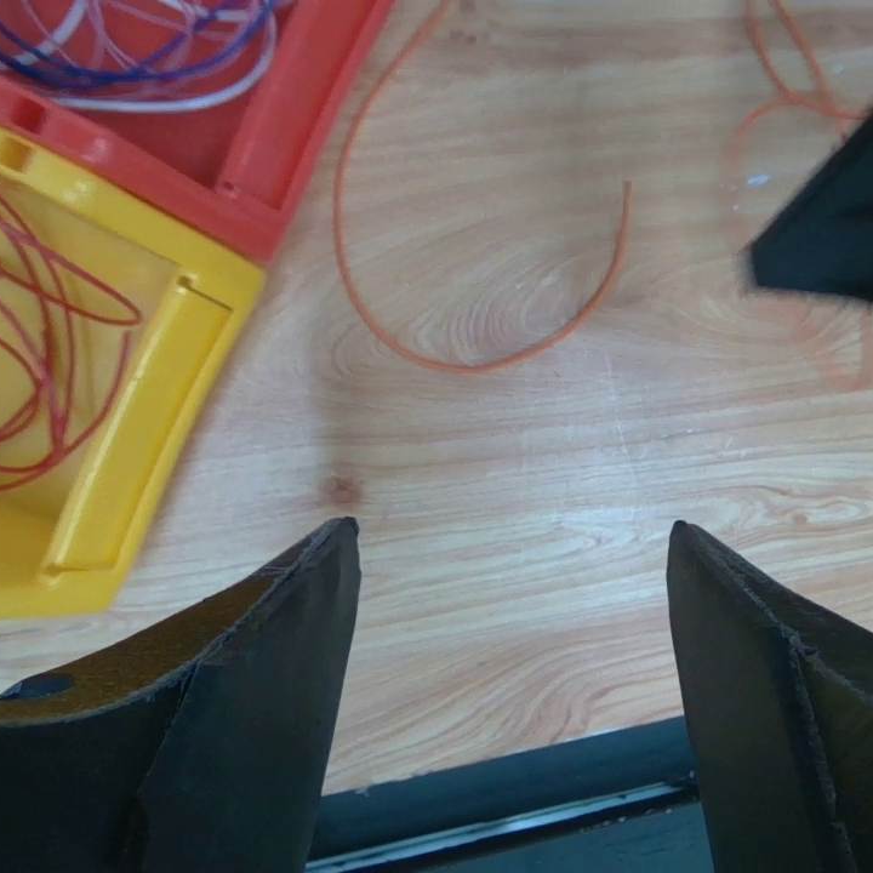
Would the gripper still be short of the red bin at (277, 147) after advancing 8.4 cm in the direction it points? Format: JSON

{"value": true}

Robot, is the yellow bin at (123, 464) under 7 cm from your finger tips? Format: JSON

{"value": false}

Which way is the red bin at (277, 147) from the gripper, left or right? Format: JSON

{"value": "left"}

